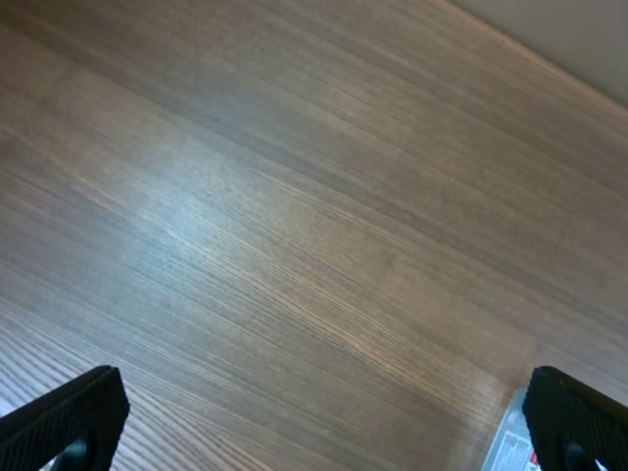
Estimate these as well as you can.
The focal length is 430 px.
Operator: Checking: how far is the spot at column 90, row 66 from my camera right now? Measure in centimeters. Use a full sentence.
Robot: The spot at column 90, row 66 is at a depth of 42.4 centimeters.
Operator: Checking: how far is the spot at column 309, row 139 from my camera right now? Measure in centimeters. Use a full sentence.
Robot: The spot at column 309, row 139 is at a depth of 42.6 centimeters.
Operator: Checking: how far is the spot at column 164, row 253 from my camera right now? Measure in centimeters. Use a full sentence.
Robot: The spot at column 164, row 253 is at a depth of 39.7 centimeters.
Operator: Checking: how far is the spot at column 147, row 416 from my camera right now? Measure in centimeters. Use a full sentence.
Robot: The spot at column 147, row 416 is at a depth of 37.1 centimeters.
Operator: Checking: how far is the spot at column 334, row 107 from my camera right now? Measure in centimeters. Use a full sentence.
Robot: The spot at column 334, row 107 is at a depth of 43.4 centimeters.
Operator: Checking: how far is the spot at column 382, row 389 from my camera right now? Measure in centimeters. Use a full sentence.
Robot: The spot at column 382, row 389 is at a depth of 38.8 centimeters.
